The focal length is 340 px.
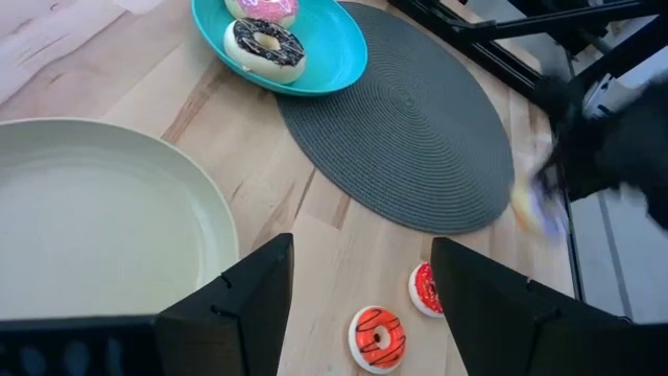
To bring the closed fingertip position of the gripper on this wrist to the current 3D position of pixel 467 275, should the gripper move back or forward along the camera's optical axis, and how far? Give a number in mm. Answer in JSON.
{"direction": "back", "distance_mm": 25}

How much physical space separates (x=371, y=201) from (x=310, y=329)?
0.451ft

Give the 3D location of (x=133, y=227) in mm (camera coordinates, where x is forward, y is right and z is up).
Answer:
(234, -142, -25)

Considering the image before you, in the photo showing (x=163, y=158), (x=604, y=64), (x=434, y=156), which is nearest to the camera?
(x=163, y=158)

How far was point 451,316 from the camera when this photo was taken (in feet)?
0.306

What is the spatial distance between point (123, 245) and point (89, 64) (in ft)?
0.529

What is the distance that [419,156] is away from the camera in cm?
40.3

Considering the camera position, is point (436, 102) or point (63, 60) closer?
point (63, 60)

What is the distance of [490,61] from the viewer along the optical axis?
584 mm

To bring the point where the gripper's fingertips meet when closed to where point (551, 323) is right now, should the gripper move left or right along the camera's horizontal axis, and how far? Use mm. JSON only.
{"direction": "right", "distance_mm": 28}

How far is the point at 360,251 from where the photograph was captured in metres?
0.310

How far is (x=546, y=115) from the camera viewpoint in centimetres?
61.6

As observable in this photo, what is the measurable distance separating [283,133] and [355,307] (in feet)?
0.575

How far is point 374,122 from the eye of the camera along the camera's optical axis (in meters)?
0.394

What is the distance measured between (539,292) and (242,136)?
0.921 ft

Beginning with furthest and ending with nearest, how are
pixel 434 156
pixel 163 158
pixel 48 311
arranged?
pixel 434 156, pixel 163 158, pixel 48 311

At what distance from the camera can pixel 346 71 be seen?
1.313ft

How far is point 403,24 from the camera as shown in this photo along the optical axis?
53.0cm

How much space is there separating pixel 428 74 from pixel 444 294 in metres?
0.457

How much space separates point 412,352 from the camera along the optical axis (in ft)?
0.940

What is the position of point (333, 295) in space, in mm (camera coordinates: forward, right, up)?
(279, -3, -85)

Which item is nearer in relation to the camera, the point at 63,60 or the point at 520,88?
the point at 63,60

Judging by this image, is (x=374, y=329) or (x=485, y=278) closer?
(x=485, y=278)

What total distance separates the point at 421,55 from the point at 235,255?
0.418 m

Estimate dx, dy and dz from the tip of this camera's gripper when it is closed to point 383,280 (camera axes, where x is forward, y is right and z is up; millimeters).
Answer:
(196, 32, -61)

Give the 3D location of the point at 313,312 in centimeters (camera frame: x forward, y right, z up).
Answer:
(26.5, -1.8, -9.5)

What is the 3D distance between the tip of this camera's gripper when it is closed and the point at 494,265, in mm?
39
